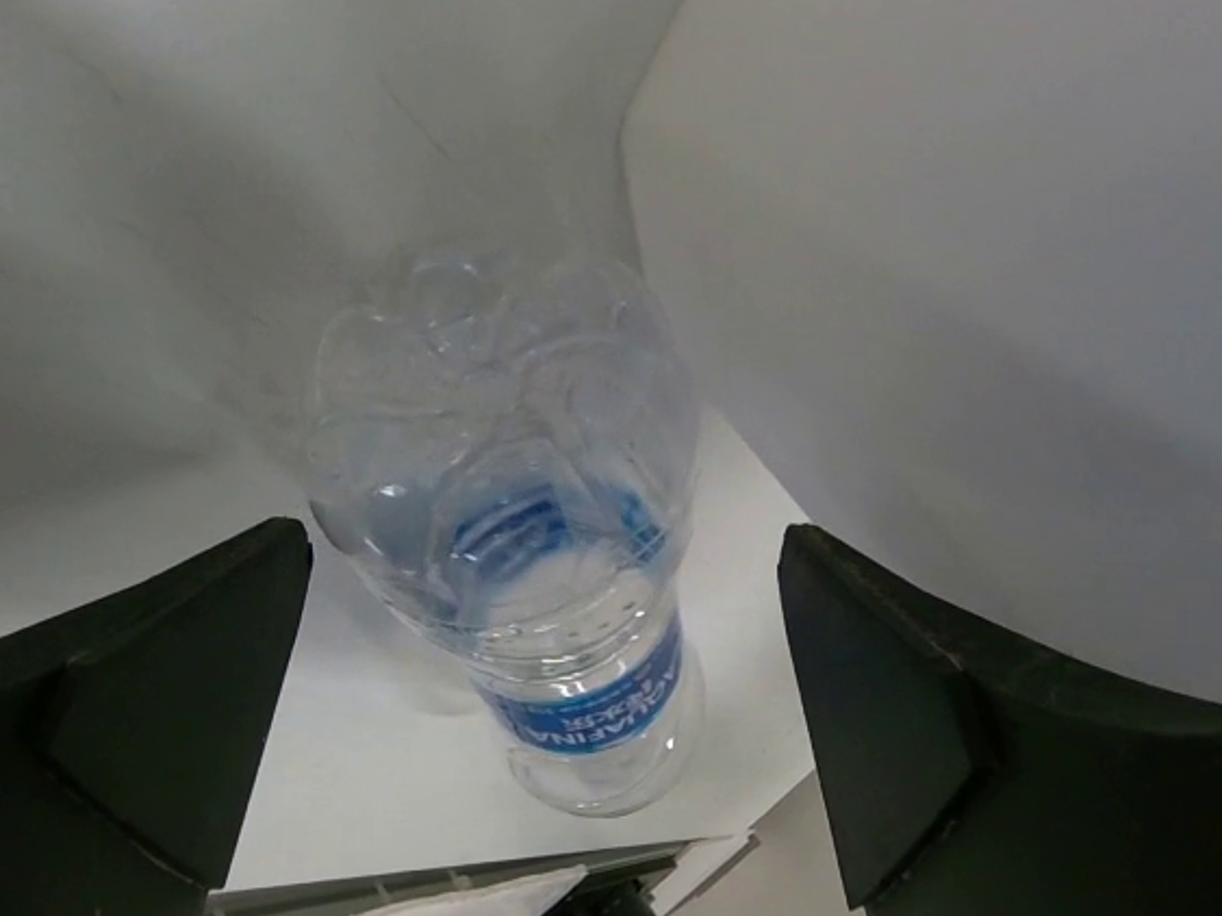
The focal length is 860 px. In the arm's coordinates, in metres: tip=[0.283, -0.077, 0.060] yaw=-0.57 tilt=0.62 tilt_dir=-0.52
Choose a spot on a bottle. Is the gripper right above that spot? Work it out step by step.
Bottle: pixel (502, 446)
Where the gripper would land: (422, 397)
Offset right in the picture ≈ 0.013 m
Offset up in the picture ≈ -0.014 m
Picture right, in the arm's axes = (cos(yaw), sin(yaw)) = (cos(-0.57), sin(-0.57)) = (0.842, -0.540)
Picture up, in the arm's axes = (-sin(yaw), cos(yaw)) = (0.540, 0.842)
Move = offset right * picture right + offset up * picture up = 0.013 * (0.842, -0.540) + (-0.014) * (0.540, 0.842) = (0.003, -0.019) m
Goal = tip + move = (0.283, -0.077) + (0.003, -0.019) = (0.286, -0.096) m
Distance to move = sqrt(0.003^2 + (-0.019)^2) = 0.019 m
Lined up (within 0.02 m)? 0.019 < 0.02, so yes
